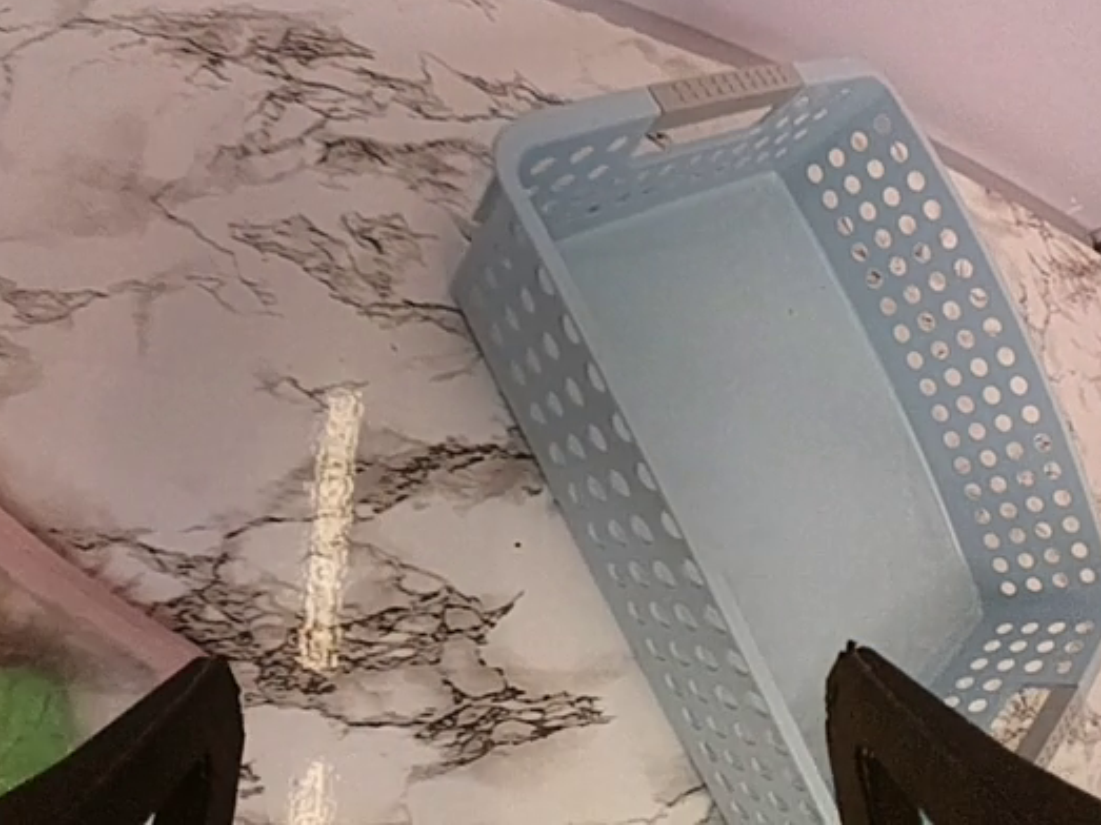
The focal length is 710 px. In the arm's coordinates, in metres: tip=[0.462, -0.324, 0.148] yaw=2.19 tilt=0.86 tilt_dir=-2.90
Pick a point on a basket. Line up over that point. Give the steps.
Basket: at (750, 331)
Going straight down, the gripper lands at: (374, 643)
Gap right in the image ≈ 0.159 m
Gap up in the image ≈ 0.125 m
Image right, in the arm's axes = (cos(yaw), sin(yaw)) = (cos(2.19), sin(2.19)) = (-0.580, 0.814)
Image up, in the arm's axes = (-sin(yaw), cos(yaw)) = (-0.814, -0.580)
Move = gap right × image right + gap up × image up = 0.159 × (-0.580, 0.814) + 0.125 × (-0.814, -0.580) = (-0.194, 0.057) m
Goal = tip + move = (0.462, -0.324) + (-0.194, 0.057) = (0.268, -0.267) m
Distance to move = √((-0.194)² + 0.057²) = 0.202 m
Lined up before the move (within 0.02 m)? 0.202 ≥ 0.02, so no
